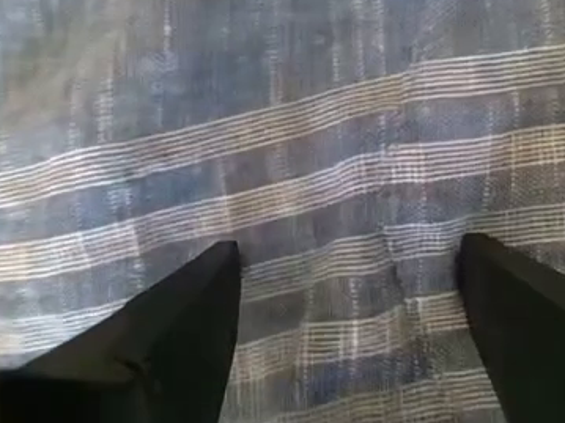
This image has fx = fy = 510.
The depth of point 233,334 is 3.9 in.
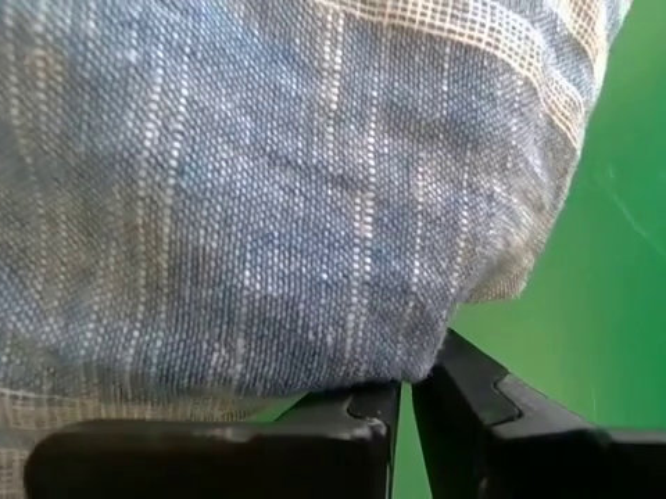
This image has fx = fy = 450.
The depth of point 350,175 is 2.7 in.
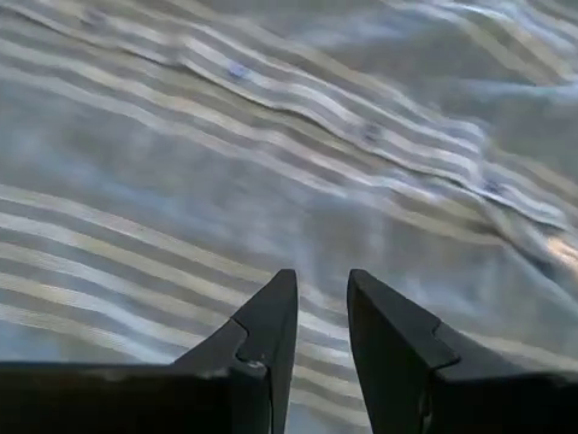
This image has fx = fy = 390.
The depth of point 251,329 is 2.7 in.
